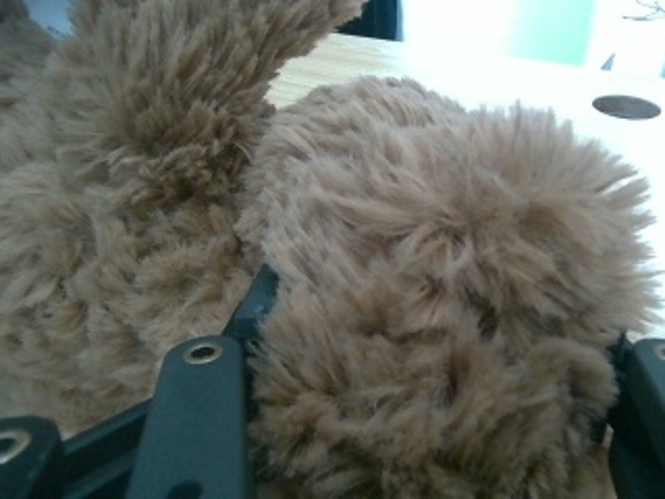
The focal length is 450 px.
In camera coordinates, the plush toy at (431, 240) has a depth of 7.2 cm.
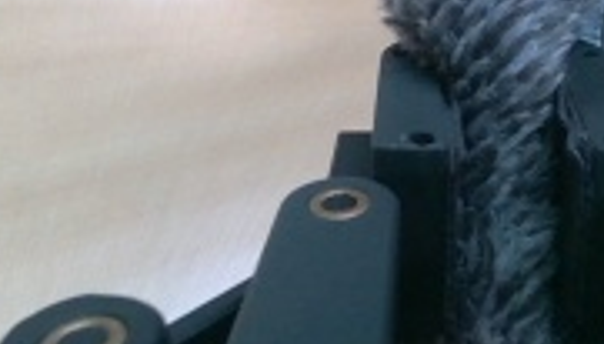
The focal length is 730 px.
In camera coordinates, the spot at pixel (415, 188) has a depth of 8.3 cm.
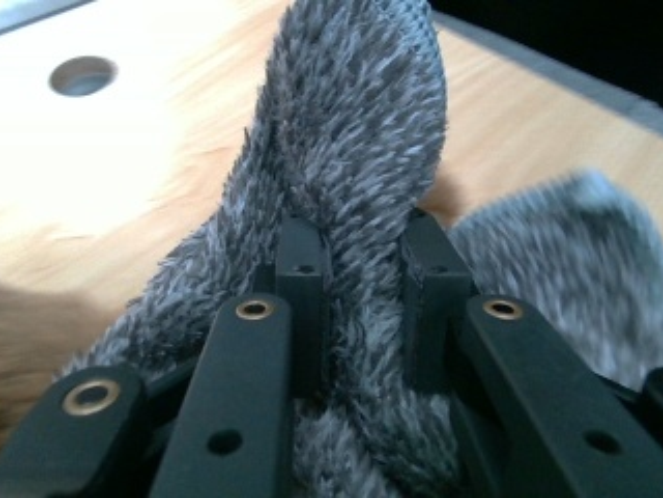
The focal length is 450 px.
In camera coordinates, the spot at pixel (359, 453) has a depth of 8.5 cm.
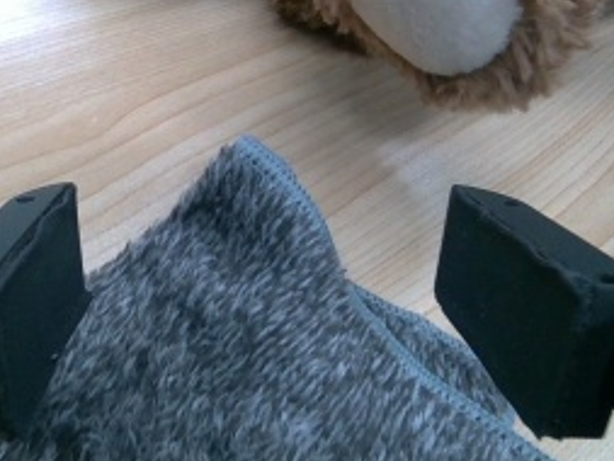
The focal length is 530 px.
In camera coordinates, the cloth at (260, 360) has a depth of 13.4 cm.
